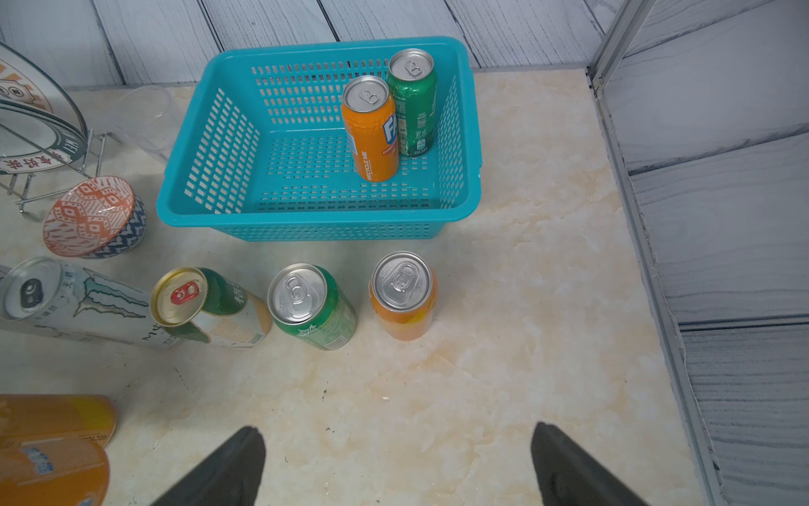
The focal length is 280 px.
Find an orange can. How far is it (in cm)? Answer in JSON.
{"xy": [369, 109], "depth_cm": 31.5}
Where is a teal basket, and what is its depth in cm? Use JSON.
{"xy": [262, 178], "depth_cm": 43.6}
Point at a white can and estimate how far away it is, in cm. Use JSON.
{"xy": [63, 301], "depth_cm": 23.3}
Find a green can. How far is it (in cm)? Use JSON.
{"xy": [411, 72], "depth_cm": 33.3}
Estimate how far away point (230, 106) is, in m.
0.395
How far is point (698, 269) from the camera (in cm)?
34.2
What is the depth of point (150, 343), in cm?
32.9
